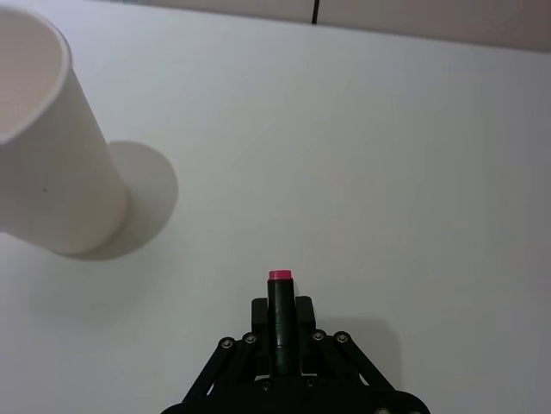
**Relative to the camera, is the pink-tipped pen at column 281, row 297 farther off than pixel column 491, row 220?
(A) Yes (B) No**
B

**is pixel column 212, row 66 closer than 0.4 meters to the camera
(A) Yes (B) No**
A

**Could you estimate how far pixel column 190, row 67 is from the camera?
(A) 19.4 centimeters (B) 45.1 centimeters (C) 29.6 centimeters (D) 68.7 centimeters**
C

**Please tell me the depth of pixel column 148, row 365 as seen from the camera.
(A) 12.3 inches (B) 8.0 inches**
B

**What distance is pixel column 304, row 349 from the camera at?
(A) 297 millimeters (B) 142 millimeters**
B

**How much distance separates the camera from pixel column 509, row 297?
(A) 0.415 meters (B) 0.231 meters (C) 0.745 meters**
B

